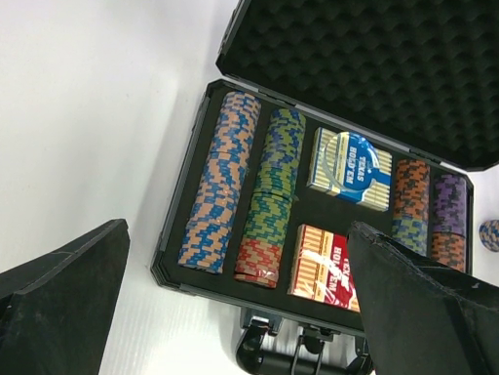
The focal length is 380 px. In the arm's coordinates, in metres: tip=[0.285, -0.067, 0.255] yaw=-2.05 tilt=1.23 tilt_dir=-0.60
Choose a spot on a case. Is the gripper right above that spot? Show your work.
Case: at (404, 48)
Going straight down, the gripper lands at: (167, 277)
Error right in the image ≈ 0.186 m
Error up in the image ≈ 0.197 m
Image right, in the arm's axes = (cos(yaw), sin(yaw)) = (cos(-2.05), sin(-2.05)) = (-0.461, -0.887)
Image up, in the arm's axes = (-sin(yaw), cos(yaw)) = (0.887, -0.461)
Move = error right * image right + error up * image up = 0.186 * (-0.461, -0.887) + 0.197 * (0.887, -0.461) = (0.089, -0.256) m
Target = tip + move = (0.285, -0.067) + (0.089, -0.256) = (0.374, -0.323) m
Distance to move = sqrt(0.089^2 + (-0.256)^2) = 0.271 m
Lined up (within 0.02 m)? 0.271 >= 0.02, so no
